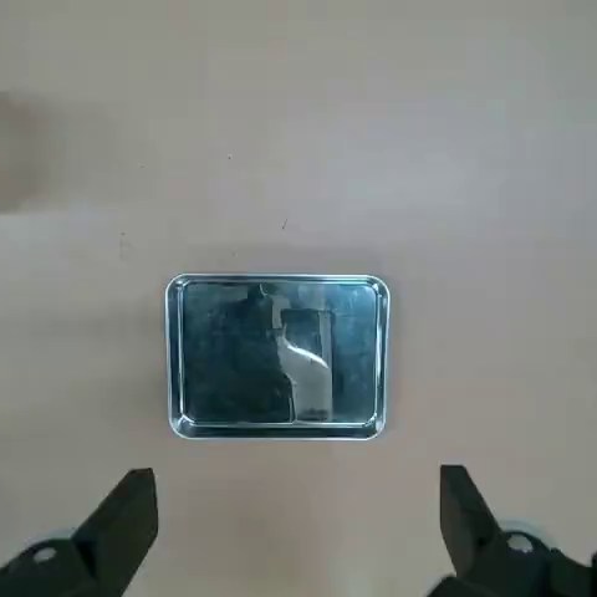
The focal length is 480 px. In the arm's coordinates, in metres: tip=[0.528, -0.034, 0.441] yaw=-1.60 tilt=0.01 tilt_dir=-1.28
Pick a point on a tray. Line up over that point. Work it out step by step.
Tray: pixel (277, 357)
Spot straight below the gripper: (319, 306)
Gap right in the picture ≈ -0.050 m
Gap up in the picture ≈ -0.062 m
Picture right, in the arm's axes = (cos(yaw), sin(yaw)) = (cos(-1.60), sin(-1.60)) = (-0.029, -1.000)
Picture up, in the arm's axes = (-sin(yaw), cos(yaw)) = (1.000, -0.029)
Move = gap right · picture right + gap up · picture up = -0.050 · (-0.029, -1.000) + (-0.062) · (1.000, -0.029) = (-0.061, 0.052) m
Target = tip + move = (0.528, -0.034) + (-0.061, 0.052) = (0.467, 0.018) m
Length of the move = √((-0.061)² + 0.052²) = 0.080 m
Lined up to begin with (within 0.02 m)? 0.080 ≥ 0.02, so no
